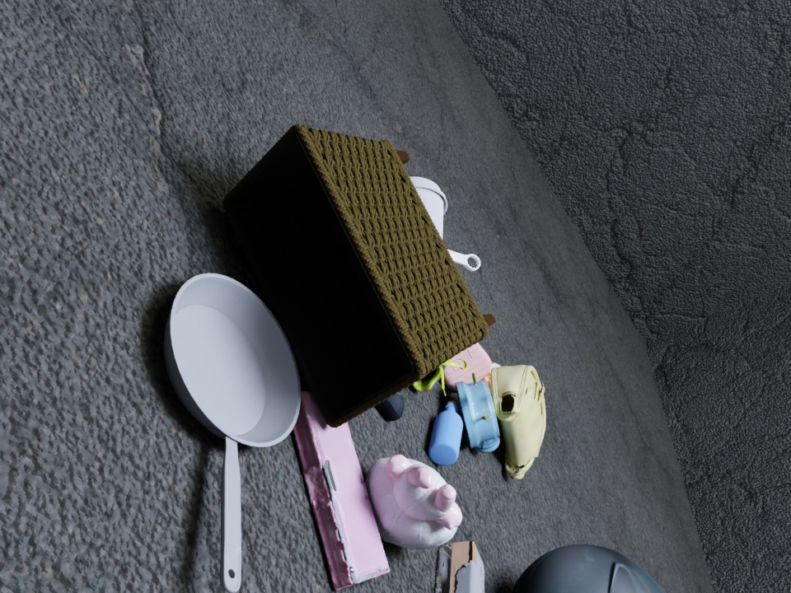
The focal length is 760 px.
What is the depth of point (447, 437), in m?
1.22
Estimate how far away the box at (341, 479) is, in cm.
91.4
